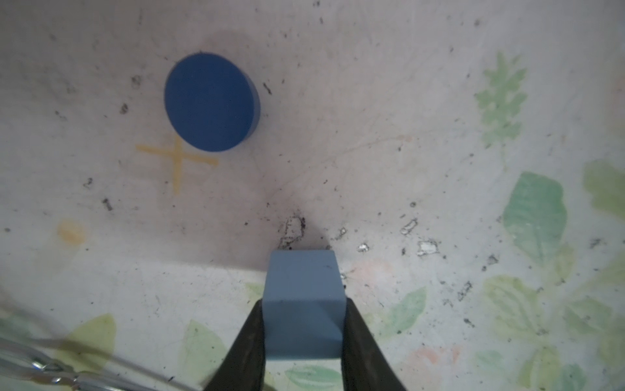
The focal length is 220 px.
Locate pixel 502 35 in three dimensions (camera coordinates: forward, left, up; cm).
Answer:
(8.7, -7.8, 5.6)

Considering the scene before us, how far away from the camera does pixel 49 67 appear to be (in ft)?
0.27

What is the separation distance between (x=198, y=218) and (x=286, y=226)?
4.1 centimetres

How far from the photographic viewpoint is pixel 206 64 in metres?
0.07

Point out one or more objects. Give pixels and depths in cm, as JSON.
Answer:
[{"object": "light blue wooden cube", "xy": [301, 277], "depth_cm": 9.3}]

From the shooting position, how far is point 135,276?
4.32 inches

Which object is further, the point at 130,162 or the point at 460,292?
the point at 460,292

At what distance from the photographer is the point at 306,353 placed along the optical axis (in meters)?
0.09

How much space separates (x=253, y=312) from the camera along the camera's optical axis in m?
0.08

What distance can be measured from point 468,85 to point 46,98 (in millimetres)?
170

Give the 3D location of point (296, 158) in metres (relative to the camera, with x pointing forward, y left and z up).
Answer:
(0.097, 0.004, 0.012)

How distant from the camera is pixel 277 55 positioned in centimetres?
8.5

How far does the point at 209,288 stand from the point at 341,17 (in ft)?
0.42

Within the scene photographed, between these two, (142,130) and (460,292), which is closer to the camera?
(142,130)

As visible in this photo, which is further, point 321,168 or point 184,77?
point 321,168

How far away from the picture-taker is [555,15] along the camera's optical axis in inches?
3.37

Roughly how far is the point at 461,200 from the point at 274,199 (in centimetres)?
9.0

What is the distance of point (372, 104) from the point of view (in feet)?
0.30
